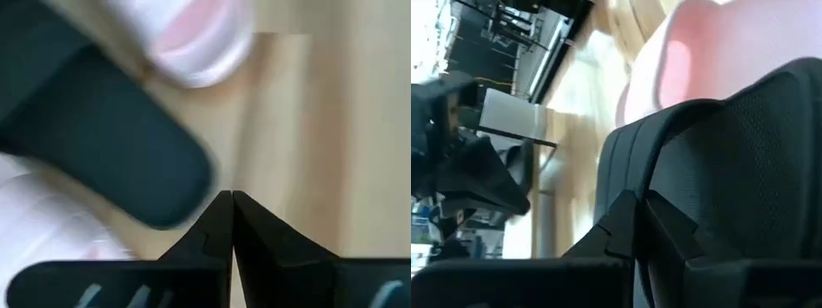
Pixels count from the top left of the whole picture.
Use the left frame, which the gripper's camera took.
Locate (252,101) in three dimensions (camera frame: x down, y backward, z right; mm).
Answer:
(-45, -237, 40)

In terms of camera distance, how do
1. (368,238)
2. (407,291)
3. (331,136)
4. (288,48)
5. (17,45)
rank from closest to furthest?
(407,291)
(17,45)
(368,238)
(331,136)
(288,48)

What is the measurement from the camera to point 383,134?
0.690 feet

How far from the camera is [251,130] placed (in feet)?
0.755

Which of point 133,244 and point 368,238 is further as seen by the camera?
point 133,244

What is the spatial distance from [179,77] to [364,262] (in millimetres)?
209

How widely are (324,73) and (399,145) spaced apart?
81mm

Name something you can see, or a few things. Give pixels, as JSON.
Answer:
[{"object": "black slide", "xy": [100, 146]}]

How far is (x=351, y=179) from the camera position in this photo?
0.205 m

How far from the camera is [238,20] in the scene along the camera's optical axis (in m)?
0.235

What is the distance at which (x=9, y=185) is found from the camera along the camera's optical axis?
7.27 inches

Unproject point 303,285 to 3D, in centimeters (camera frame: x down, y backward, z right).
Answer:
(2.1, -4.4, 1.6)

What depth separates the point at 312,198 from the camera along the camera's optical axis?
20.7cm

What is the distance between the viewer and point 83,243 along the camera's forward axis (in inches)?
7.41

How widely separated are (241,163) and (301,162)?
47 millimetres

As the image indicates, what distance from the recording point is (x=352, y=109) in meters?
0.220

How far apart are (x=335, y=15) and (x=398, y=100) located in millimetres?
95

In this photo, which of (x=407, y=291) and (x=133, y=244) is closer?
(x=407, y=291)
